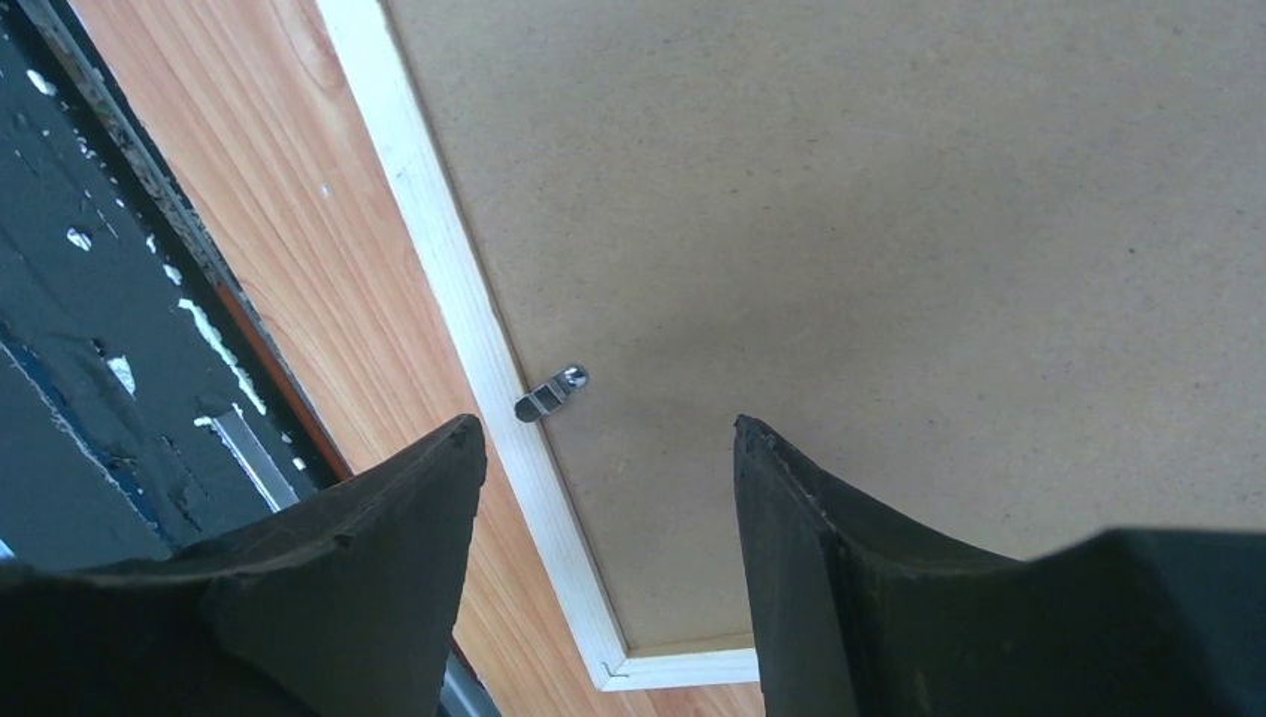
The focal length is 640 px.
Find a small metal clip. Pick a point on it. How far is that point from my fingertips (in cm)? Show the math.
Where the fingertips would meet: at (600, 432), depth ~ 14.9 cm
Small metal clip: at (547, 396), depth ~ 18.9 cm
Forward = object depth - fingertip depth = 18.9 - 14.9 = 4.0 cm
Right of the fingertips ~ -1.7 cm
Down from the fingertips ~ -0.6 cm
Total distance = sqrt(forward**2 + right**2 + down**2) = sqrt(4.0**2 + (-1.7)**2 + (-0.6)**2) = 4.4 cm
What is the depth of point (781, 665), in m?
0.095
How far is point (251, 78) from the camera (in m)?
0.172
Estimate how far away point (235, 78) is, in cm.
17.2
